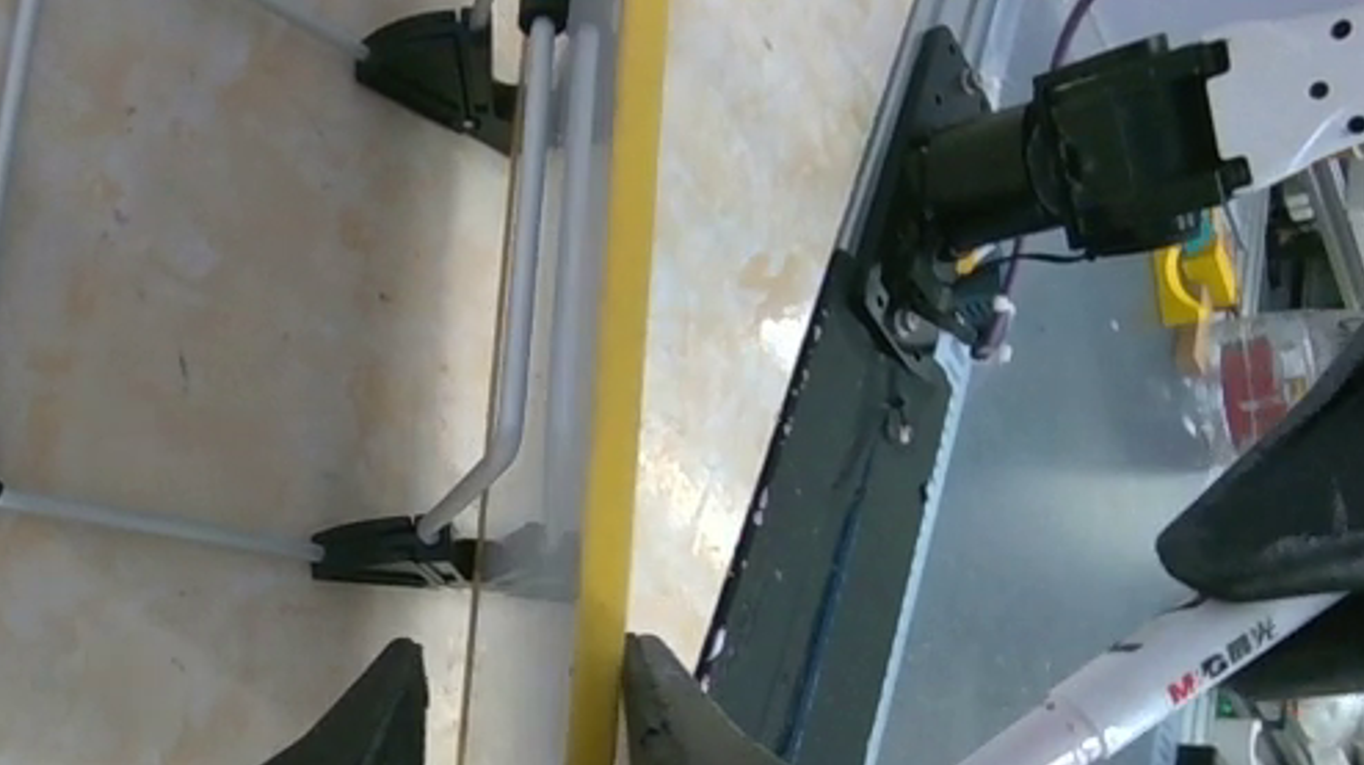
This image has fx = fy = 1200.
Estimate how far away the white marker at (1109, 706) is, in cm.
13.2
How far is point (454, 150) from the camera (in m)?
0.380
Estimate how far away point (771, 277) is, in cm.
51.2
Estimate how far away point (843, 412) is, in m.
0.540
